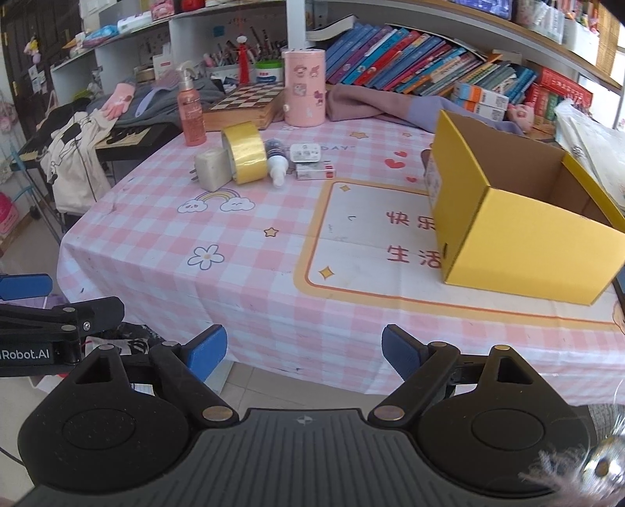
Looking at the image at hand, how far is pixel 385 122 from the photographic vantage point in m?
0.587

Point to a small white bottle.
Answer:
[276, 161]

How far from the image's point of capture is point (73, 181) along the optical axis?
23.87 inches

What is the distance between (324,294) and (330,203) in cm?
14.1

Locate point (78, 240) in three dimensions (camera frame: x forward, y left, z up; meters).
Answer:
(0.328, 0.321, 0.027)

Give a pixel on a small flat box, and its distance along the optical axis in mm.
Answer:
(315,171), 397 mm

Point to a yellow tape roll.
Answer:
(244, 153)

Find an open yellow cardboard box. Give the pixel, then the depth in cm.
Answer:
(520, 242), 20.9 cm

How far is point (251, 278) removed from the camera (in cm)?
28.2

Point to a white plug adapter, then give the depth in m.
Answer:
(210, 170), 0.365 m

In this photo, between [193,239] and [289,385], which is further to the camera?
[289,385]

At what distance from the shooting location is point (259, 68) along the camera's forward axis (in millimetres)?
700

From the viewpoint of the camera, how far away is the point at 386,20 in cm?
62.6

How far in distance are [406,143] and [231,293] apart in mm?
440

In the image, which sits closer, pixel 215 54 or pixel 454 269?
pixel 454 269

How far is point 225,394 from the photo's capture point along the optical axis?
895mm

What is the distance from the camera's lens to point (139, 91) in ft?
2.174

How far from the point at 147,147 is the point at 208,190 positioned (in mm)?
286

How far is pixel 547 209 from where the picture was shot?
0.177m

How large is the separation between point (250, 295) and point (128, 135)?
1.923ft

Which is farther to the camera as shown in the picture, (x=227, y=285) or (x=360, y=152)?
(x=360, y=152)

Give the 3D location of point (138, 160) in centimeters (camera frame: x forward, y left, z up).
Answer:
(60.6, 40.1, 24.3)
